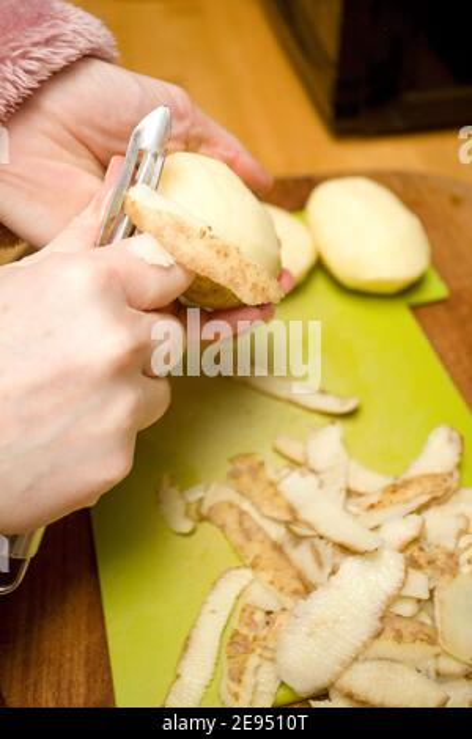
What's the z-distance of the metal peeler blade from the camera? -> Approximately 0.500 m
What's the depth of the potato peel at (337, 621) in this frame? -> Approximately 0.506 m
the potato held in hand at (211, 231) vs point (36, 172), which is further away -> Point (36, 172)
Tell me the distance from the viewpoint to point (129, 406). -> Approximately 0.480 m
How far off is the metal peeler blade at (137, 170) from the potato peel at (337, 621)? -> Approximately 0.211 m
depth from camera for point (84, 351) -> Approximately 0.457 m
